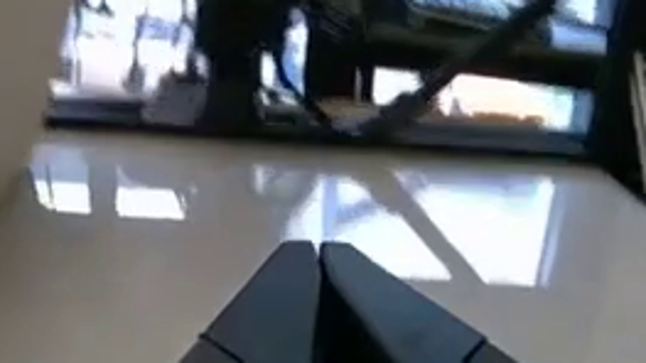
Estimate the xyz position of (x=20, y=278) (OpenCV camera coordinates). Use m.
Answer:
(-0.183, 0.059, 0.465)

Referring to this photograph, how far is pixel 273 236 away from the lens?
1.850 feet

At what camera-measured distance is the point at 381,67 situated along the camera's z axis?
739mm

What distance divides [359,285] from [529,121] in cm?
72.6

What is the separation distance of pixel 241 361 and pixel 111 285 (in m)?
0.419

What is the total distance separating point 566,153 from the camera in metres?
0.767

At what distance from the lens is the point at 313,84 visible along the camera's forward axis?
73.4cm

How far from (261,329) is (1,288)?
0.420 m

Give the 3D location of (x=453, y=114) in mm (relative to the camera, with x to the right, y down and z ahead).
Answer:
(121, -65, 781)

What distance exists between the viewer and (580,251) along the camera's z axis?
60.6cm

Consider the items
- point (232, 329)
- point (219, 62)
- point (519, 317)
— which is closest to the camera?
point (232, 329)

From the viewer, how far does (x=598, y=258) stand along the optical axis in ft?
1.971

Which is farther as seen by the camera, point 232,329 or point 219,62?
point 219,62

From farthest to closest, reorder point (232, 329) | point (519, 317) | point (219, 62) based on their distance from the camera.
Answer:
point (219, 62), point (519, 317), point (232, 329)

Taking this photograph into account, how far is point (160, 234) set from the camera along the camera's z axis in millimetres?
544

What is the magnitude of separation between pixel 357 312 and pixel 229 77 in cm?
64.2

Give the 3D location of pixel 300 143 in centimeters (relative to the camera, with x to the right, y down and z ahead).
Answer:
(-2.3, -3.6, 74.0)

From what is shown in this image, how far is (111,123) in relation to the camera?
71.9 centimetres

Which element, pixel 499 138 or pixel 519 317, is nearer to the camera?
pixel 519 317

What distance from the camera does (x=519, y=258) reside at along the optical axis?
58.3cm

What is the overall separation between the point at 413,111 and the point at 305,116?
0.097 metres

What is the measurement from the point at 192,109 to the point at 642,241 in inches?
15.13
